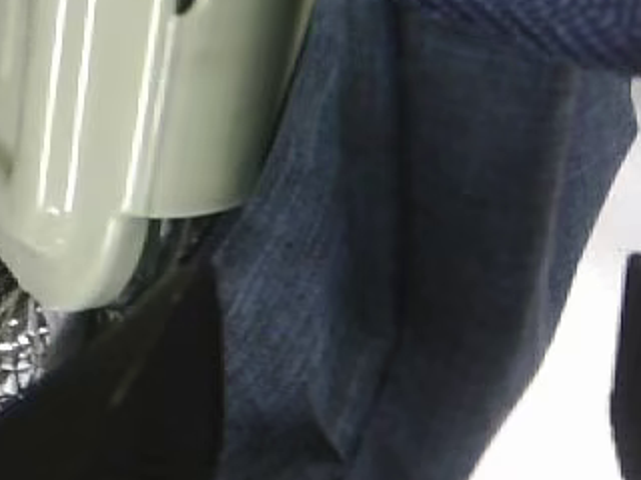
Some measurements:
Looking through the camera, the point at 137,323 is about 105mm away.
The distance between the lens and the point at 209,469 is 119mm.
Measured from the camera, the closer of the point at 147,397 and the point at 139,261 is the point at 147,397.
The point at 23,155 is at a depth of 164mm.
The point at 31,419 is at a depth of 90mm.
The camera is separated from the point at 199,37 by 148mm.
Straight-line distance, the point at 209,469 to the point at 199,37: 64mm.
